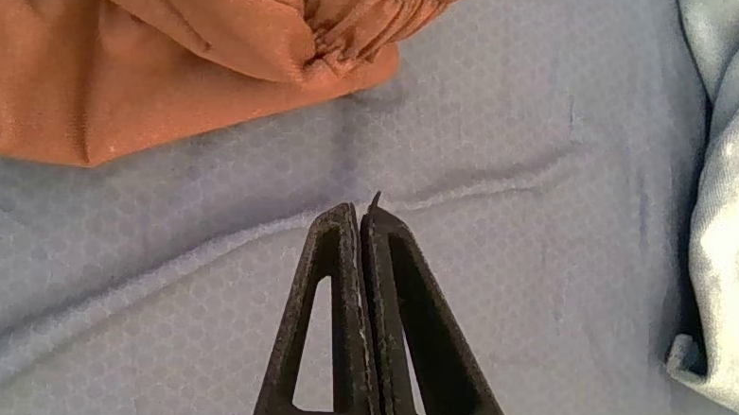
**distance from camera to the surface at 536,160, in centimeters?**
Depth: 34.0 centimeters.

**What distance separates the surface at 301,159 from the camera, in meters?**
That's 0.277 meters.

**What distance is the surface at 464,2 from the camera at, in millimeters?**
325 millimeters from the camera.

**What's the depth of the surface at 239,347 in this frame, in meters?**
The camera is 0.264 meters from the surface at 239,347.

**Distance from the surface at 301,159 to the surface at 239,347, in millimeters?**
About 88 millimeters.

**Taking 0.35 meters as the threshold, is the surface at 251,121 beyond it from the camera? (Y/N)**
N

